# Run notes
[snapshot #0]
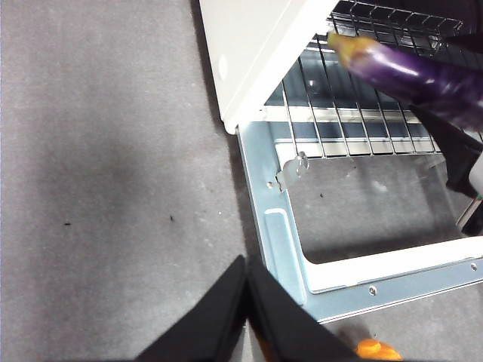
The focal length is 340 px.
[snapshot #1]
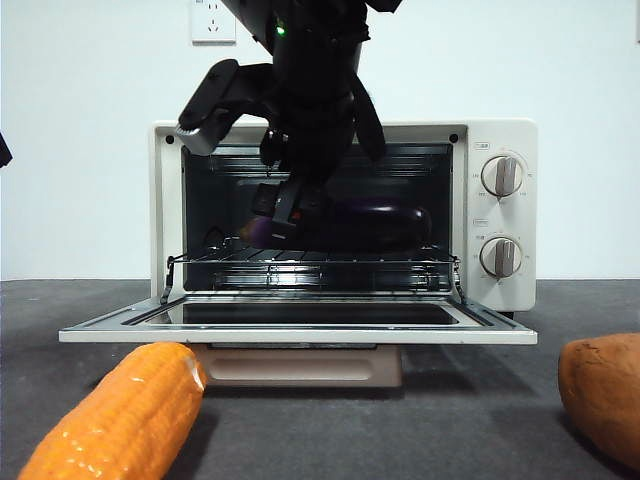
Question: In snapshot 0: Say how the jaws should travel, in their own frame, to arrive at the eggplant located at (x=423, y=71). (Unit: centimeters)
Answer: right: 13.2cm, up: 5.8cm, forward: 16.9cm

